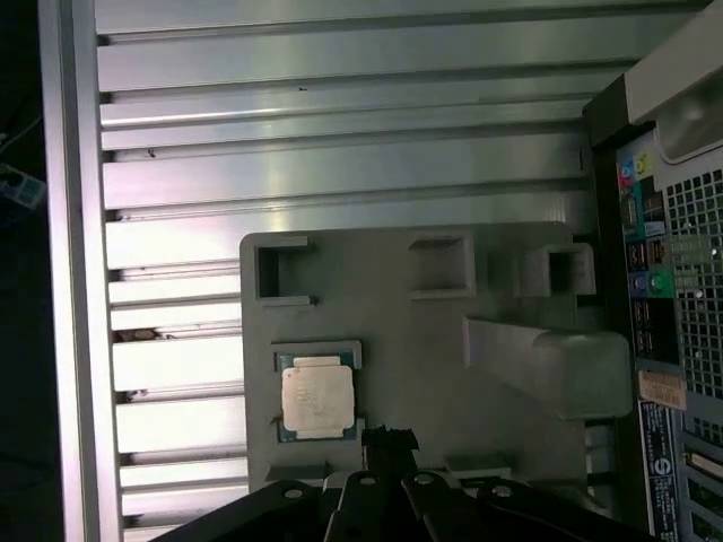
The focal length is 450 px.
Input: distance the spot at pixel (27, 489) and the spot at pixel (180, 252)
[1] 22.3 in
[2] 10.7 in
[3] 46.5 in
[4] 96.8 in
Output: 3
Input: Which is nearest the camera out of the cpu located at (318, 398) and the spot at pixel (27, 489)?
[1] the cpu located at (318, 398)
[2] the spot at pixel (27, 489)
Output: 1
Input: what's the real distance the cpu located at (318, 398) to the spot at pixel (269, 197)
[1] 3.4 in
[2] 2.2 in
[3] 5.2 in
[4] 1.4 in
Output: 3
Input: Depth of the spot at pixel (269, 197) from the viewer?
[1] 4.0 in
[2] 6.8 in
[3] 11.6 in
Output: 3
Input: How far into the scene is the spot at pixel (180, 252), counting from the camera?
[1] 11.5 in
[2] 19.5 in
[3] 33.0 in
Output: 1
